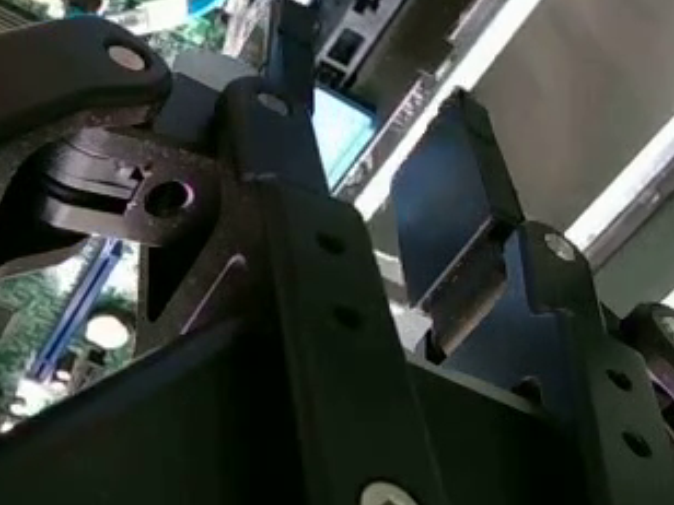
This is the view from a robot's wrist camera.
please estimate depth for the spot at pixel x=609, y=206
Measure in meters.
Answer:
Roughly 0.190 meters.
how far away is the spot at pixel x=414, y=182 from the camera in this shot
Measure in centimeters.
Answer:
Roughly 15.7 centimeters from the viewpoint.
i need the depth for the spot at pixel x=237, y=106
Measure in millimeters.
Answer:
It's roughly 114 millimeters from the lens.
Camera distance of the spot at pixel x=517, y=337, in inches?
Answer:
About 4.4 inches.
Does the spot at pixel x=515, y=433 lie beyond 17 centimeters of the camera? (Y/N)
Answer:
N
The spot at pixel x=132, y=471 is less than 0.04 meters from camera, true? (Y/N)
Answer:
N
